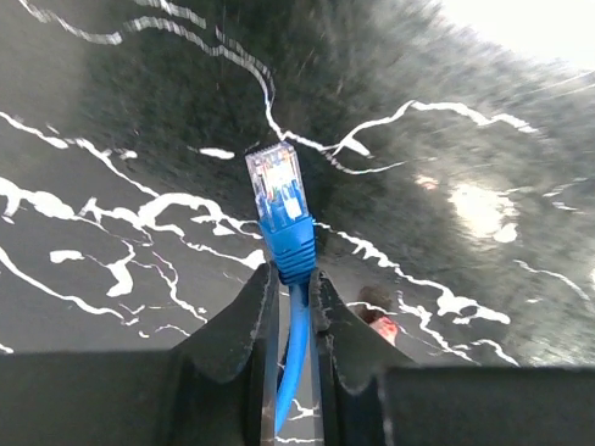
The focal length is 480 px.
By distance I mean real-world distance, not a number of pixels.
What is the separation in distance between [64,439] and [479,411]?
1.10 inches

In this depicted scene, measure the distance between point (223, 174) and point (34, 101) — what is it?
0.198 feet

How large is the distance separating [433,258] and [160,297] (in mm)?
98

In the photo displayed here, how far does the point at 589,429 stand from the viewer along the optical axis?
31 millimetres

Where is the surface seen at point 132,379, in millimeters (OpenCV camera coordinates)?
(-13, 12, 37)

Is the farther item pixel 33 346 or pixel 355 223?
pixel 33 346

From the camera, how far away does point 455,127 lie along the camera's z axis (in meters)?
0.138

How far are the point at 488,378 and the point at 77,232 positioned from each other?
0.157 meters

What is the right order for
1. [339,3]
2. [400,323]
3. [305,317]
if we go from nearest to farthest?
1. [339,3]
2. [305,317]
3. [400,323]

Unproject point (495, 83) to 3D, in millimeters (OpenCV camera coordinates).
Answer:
(55, -39, 131)

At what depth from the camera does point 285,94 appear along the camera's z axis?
13.7cm

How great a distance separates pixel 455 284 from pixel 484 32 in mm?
81

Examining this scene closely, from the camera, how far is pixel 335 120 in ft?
0.456

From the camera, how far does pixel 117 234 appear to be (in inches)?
6.38

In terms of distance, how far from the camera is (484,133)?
0.138 meters

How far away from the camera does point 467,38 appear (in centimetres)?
12.6

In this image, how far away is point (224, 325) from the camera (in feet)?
0.318

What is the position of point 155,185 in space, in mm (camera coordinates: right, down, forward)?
(-45, -12, 153)

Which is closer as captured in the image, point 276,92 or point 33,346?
point 276,92

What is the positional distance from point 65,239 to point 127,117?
0.052m

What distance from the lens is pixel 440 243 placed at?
0.156 metres

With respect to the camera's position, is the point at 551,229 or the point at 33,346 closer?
the point at 551,229

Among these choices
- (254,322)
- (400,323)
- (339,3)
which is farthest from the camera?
(400,323)
